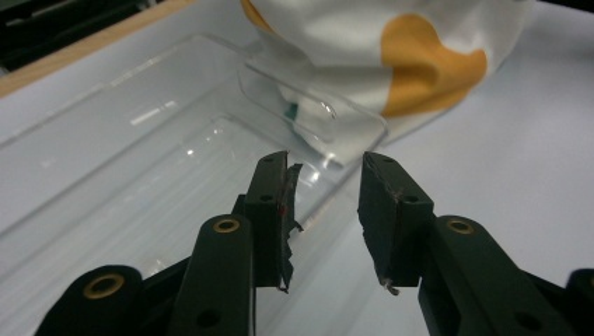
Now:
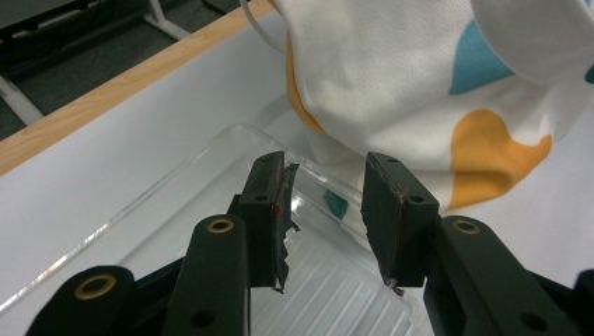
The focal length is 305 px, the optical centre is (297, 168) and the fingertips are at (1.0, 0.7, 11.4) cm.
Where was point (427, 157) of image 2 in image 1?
[359, 48]
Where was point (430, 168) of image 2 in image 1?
[364, 62]
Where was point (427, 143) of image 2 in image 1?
[359, 36]
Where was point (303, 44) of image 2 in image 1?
out of view
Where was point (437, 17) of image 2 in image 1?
out of view
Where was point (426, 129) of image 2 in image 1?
[358, 24]
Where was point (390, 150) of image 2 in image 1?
[326, 39]
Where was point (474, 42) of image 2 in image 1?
out of view
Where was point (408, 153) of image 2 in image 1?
[340, 43]
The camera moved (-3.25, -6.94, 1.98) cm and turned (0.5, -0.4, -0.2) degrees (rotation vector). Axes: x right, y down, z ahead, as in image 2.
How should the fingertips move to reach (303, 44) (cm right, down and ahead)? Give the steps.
In image 1: out of view, so can't triangulate
Depth by eye ≈ 14.7 cm
Right of the camera = (x - centre x) · depth / focal length = (303 - 297) · 14.7 / 305 = 0.3 cm
Down from the camera = (y - centre y) · depth / focal length = (44 - 168) · 14.7 / 305 = -6.0 cm
From the fingertips = (right, down, depth) - fingertips = (0.3, -6.0, 14.7) - (1.0, 0.7, 11.4) = (-0.7, -6.7, 3.3) cm
If I closed now, would that point be between the fingertips? no
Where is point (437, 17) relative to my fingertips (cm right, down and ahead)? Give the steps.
In image 1: out of view, so can't triangulate
Depth by eye ≈ 13.4 cm
Right of the camera = (x - centre x) · depth / focal length = (437 - 297) · 13.4 / 305 = 6.2 cm
Down from the camera = (y - centre y) · depth / focal length = (17 - 168) · 13.4 / 305 = -6.6 cm
From the fingertips = (right, down, depth) - fingertips = (6.2, -6.6, 13.4) - (1.0, 0.7, 11.4) = (5.2, -7.3, 2.0) cm
If I closed now, would that point be between the fingertips? no
